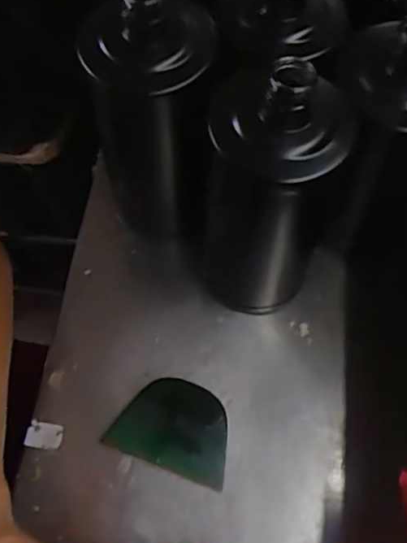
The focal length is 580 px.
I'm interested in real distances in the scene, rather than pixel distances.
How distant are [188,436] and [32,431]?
0.10m

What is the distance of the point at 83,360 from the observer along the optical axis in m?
0.42

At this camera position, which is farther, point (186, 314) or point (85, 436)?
point (186, 314)

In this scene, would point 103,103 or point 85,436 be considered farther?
point 85,436

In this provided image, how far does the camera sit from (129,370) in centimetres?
41.3

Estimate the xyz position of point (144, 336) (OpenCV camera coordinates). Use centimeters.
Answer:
(-4.3, 4.7, 42.7)

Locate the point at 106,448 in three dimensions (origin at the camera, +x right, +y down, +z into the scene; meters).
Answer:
(-0.064, 0.115, 0.389)

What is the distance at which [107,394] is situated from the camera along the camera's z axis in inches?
15.96

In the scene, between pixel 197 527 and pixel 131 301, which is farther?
pixel 131 301

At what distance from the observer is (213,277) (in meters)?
0.48

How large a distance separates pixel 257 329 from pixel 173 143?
15.4 centimetres

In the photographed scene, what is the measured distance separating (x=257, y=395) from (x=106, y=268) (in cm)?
15.1

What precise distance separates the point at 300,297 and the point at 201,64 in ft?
0.62

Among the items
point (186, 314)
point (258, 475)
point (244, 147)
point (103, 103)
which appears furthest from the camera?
point (186, 314)

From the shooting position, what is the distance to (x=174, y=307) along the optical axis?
1.445 feet

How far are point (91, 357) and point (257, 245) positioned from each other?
6.10 inches

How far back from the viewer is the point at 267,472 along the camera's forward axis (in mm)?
384

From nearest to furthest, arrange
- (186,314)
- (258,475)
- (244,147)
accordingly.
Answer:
(244,147)
(258,475)
(186,314)

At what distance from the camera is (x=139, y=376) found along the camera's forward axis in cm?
41.0

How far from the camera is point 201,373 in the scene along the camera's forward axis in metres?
0.41

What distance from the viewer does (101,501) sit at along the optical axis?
0.38 metres

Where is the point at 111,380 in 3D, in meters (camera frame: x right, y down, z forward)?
(-0.063, 0.075, 0.410)

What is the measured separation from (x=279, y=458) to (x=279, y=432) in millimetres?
16
